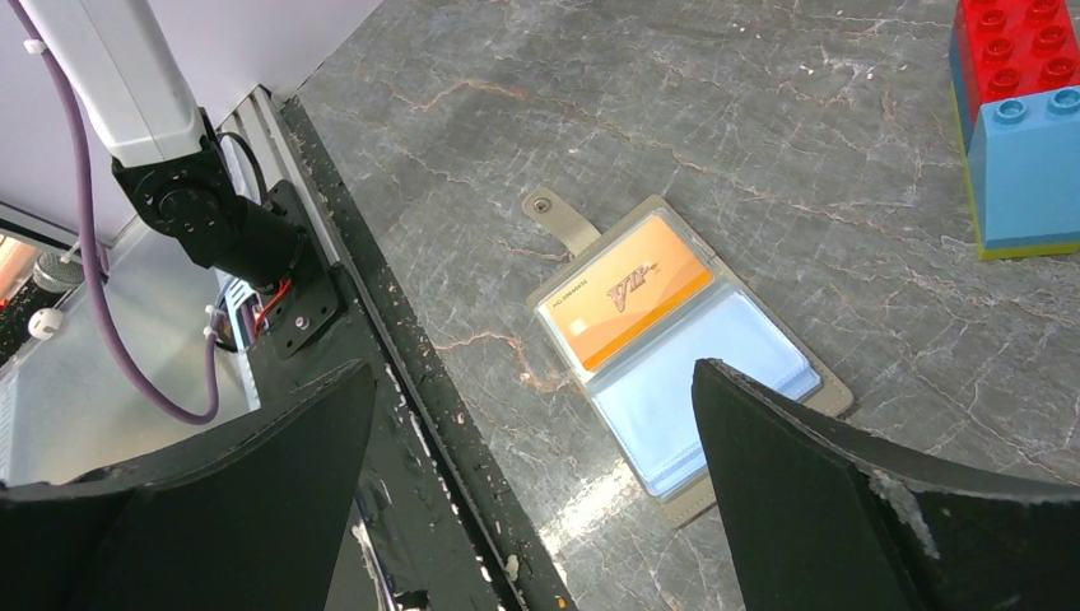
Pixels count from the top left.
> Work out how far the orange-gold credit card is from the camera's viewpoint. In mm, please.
308
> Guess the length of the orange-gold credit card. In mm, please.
86
